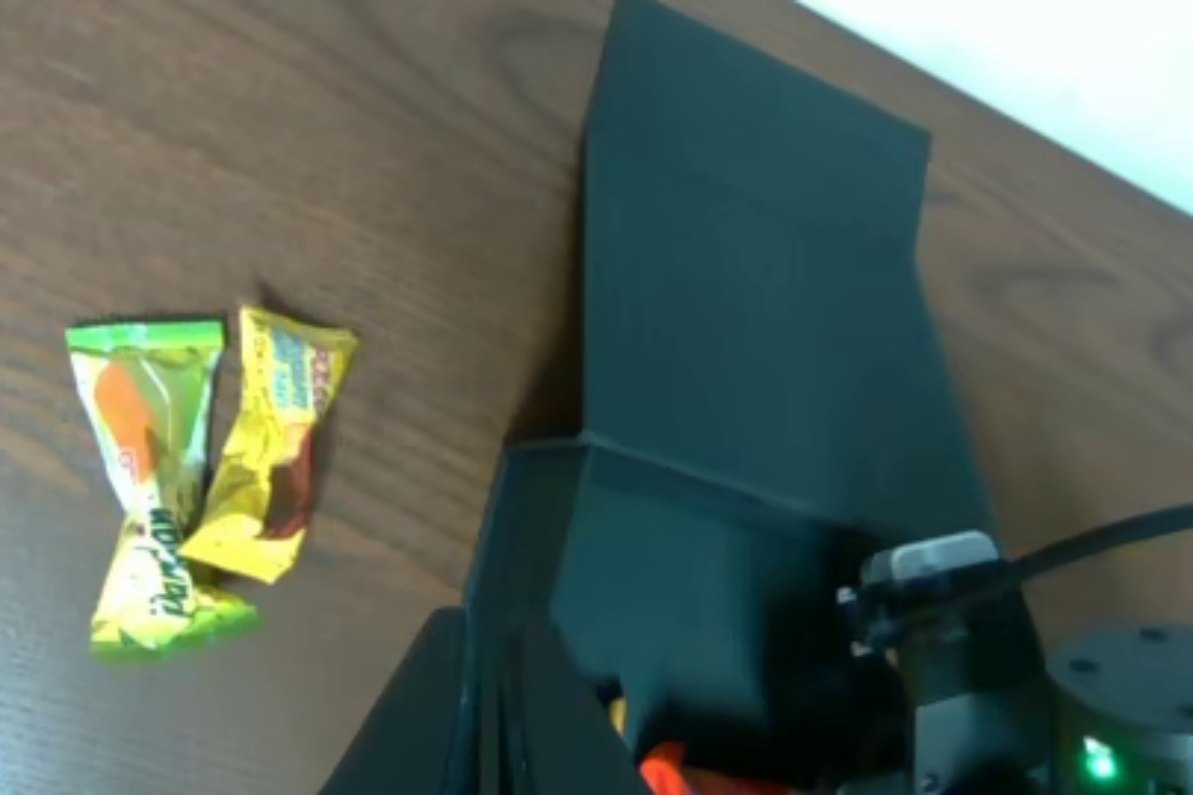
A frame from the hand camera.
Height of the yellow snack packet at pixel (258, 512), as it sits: 4.4 cm
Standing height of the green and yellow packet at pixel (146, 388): 4.2 cm
